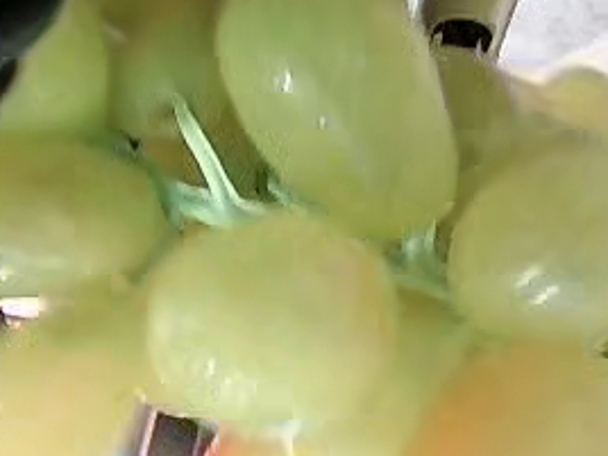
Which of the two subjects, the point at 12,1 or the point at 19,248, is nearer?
the point at 12,1

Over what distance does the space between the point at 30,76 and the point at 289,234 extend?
0.119ft

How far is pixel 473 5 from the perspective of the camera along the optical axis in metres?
0.121

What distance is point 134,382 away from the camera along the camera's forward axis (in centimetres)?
8.3

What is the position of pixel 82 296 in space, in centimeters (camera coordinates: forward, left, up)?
(8.6, 2.7, -0.8)

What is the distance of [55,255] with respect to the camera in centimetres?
8.3

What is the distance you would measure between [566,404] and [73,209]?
58 millimetres

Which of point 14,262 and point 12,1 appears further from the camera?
point 14,262

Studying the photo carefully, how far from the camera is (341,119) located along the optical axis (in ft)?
0.247

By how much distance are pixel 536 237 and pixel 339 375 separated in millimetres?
24

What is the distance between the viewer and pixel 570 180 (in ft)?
0.250

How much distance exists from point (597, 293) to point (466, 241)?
14 millimetres

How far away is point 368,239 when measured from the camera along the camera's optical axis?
3.34 inches

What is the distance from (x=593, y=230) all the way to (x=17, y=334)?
0.214 feet

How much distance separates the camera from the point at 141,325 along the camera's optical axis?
0.083 m

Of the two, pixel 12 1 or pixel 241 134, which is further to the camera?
pixel 241 134

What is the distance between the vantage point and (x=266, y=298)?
72 mm

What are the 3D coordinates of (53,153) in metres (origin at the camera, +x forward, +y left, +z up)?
(0.087, 0.031, 0.009)

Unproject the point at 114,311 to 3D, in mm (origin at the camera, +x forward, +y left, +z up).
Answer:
(86, 23, -10)

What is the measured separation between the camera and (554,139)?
83 mm
